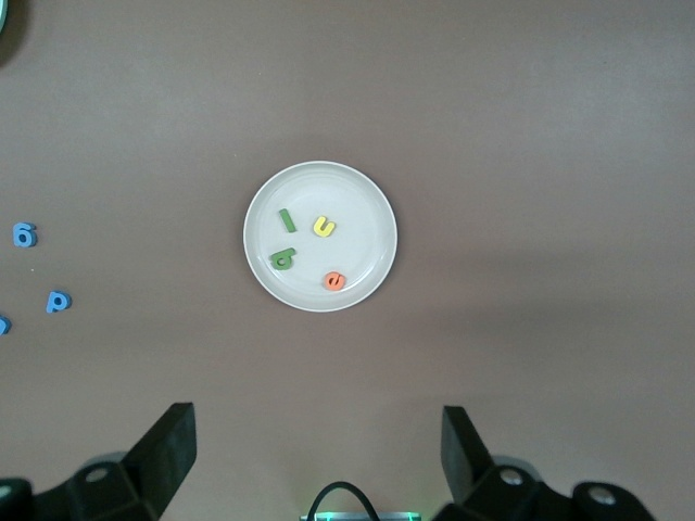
Operator: The point at [77, 47] — depth? (in millimeters) Digits only.
Robot: 516
Operator: Find the depth of the point at [363, 117]. (in millimeters) Digits only.
Robot: 536
Operator: How far is the point at [626, 66] from the point at [363, 117]? (in millimeters) Digits only.
Robot: 336
Operator: Tell me if the point at [23, 370] is nearer to the camera than 300 mm. Reply YES or NO.
Robot: NO
Operator: Is the point at [391, 291] out past 300 mm from the camera? Reply YES or NO.
Robot: YES
Operator: Give the depth of the point at [172, 361] relative to the camera. (in millimeters) Digits only.
Robot: 610
Operator: Tell me the distance between the camera and the point at [292, 85]. (in millimeters) Digits only.
Robot: 526
